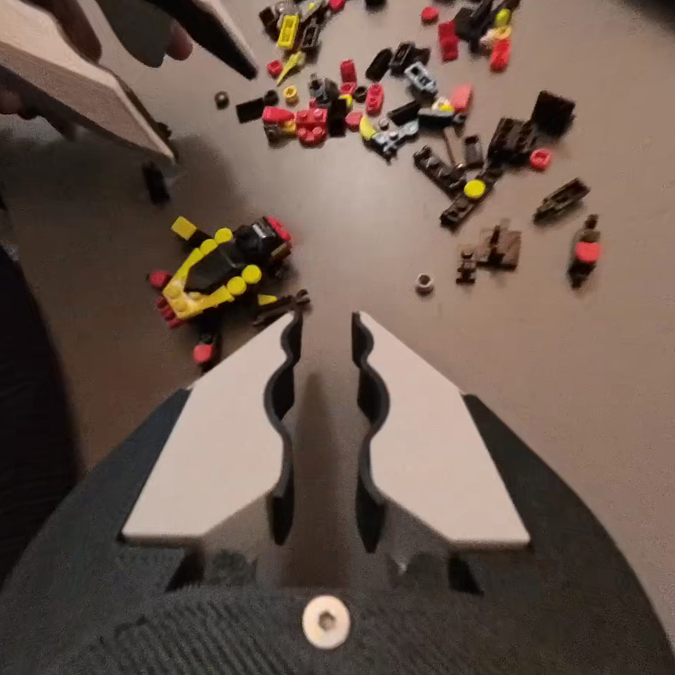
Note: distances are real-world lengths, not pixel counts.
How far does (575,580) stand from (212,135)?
0.801 ft

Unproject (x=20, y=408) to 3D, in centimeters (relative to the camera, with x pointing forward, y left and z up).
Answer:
(17.4, 14.4, -3.2)

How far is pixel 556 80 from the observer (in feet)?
0.631

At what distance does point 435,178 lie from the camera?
186 mm

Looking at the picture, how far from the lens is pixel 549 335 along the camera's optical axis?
0.156 meters

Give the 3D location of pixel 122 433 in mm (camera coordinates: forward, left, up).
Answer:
(175, 98, -44)

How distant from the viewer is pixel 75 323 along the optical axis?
0.199 m

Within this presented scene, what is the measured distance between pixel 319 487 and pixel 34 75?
0.550ft

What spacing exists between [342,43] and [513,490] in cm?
24.7

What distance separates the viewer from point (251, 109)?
0.218m

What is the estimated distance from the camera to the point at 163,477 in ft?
0.233

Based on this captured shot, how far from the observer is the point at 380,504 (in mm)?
70

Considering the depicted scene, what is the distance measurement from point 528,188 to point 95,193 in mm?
227

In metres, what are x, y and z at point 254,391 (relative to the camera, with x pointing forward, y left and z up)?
(0.093, 0.020, -0.013)

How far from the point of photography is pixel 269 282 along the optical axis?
0.187 metres

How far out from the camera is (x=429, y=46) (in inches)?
8.19
